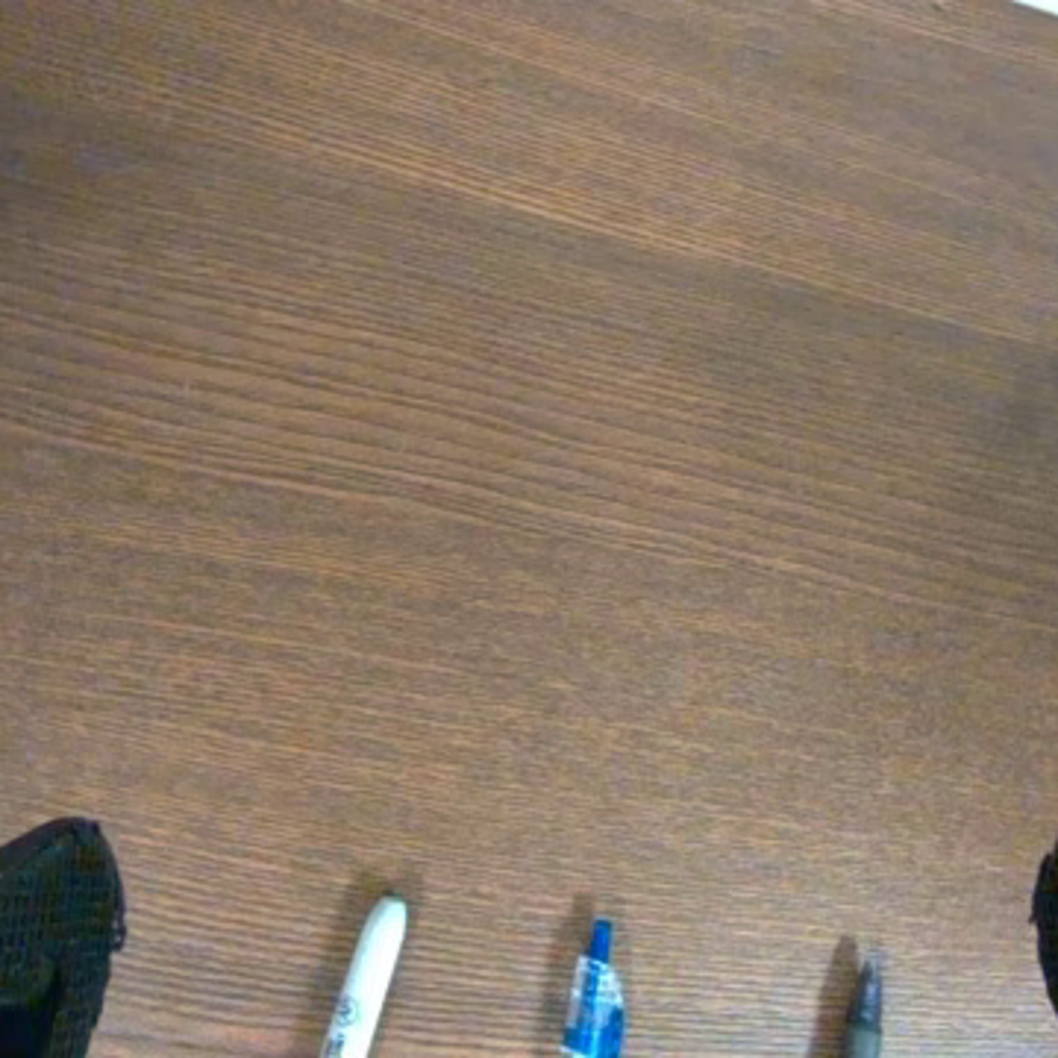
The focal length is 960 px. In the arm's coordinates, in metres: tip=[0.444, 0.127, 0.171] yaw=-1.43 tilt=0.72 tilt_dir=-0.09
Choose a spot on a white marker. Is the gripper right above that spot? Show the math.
White marker: at (386, 930)
Where the gripper would land: (464, 801)
Error right in the picture ≈ -0.020 m
Error up in the picture ≈ -0.033 m
Picture right, in the arm's axes = (cos(yaw), sin(yaw)) = (cos(-1.43), sin(-1.43)) = (0.140, -0.990)
Picture up, in the arm's axes = (-sin(yaw), cos(yaw)) = (0.990, 0.140)
Move = error right × picture right + error up × picture up = -0.020 × (0.140, -0.990) + (-0.033) × (0.990, 0.140) = (-0.035, 0.015) m
Goal = tip + move = (0.444, 0.127) + (-0.035, 0.015) = (0.409, 0.142) m
Distance to move = √((-0.035)² + 0.015²) = 0.038 m
Lined up (within 0.02 m)? 0.038 ≥ 0.02, so no
